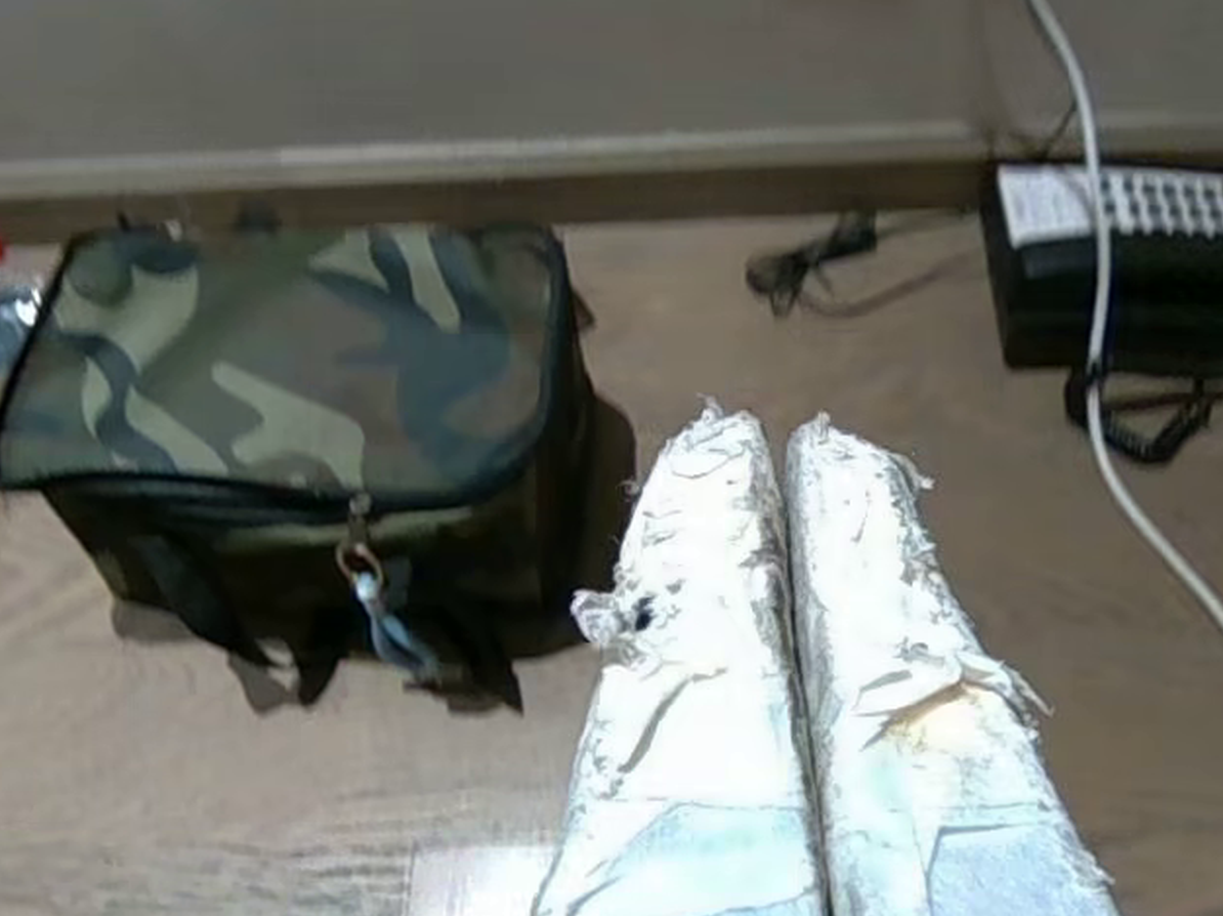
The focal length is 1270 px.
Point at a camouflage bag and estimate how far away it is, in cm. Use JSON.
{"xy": [288, 366], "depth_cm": 70.3}
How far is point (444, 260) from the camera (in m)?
0.739
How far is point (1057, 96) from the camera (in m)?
0.888
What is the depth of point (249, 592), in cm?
73.5
